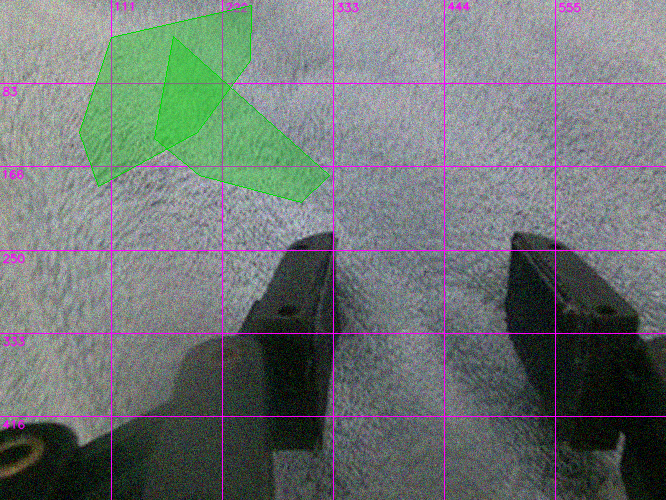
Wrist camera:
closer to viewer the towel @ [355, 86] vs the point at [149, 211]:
the point at [149, 211]
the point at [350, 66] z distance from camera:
160 mm
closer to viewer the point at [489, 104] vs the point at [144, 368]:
the point at [144, 368]
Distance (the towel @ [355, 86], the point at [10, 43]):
126 mm
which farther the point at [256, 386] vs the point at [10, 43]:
the point at [10, 43]
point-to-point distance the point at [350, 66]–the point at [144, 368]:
110 mm
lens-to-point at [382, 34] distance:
164 mm
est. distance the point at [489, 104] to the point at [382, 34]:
49 mm
